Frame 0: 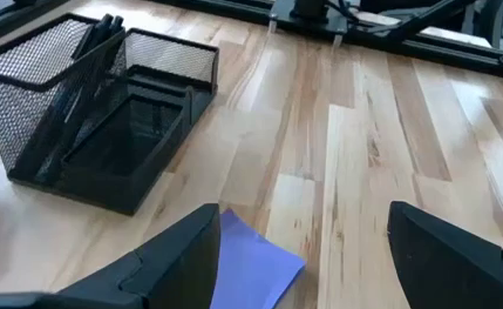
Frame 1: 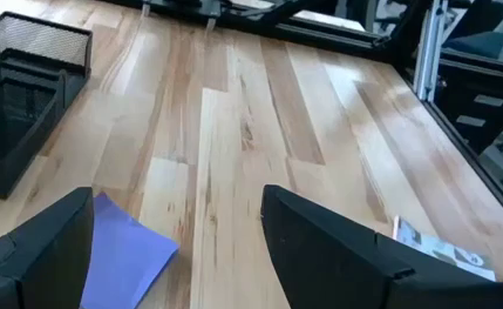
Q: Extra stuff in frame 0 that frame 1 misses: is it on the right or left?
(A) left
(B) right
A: A
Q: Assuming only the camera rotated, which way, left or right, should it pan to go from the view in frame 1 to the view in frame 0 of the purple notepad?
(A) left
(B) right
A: A
